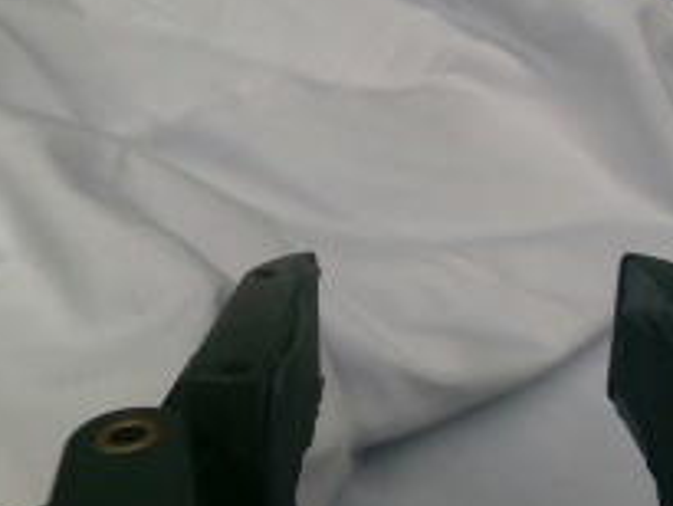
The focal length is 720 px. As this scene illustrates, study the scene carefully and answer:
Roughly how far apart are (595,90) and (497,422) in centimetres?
12.9

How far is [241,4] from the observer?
0.27 metres

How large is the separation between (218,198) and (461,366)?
3.24 inches

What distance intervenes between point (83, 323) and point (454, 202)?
107mm

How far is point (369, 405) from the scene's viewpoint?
0.547ft

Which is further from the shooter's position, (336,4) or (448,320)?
(336,4)

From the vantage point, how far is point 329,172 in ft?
0.71

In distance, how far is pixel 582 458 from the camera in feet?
0.54

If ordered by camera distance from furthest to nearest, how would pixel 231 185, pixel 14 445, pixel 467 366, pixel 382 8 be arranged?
1. pixel 382 8
2. pixel 231 185
3. pixel 467 366
4. pixel 14 445

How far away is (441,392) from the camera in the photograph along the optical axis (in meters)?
0.17

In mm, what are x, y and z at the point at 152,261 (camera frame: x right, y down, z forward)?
(-43, 2, 174)

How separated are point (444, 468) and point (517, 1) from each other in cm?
17.6

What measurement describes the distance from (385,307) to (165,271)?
5.6 cm

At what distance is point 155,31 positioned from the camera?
248 mm

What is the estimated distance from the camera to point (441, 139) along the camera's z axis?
0.748ft

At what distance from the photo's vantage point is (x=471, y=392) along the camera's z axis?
17.4 centimetres

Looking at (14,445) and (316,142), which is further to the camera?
(316,142)

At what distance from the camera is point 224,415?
7.3 cm

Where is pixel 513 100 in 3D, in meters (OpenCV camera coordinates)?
(0.061, -0.052, 0.239)

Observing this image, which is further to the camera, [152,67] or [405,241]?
[152,67]

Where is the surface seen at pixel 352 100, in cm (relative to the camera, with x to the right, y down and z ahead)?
(0.6, -5.0, 23.6)

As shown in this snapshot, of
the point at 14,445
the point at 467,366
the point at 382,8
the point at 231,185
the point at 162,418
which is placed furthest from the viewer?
the point at 382,8

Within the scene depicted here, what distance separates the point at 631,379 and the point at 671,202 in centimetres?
15.0
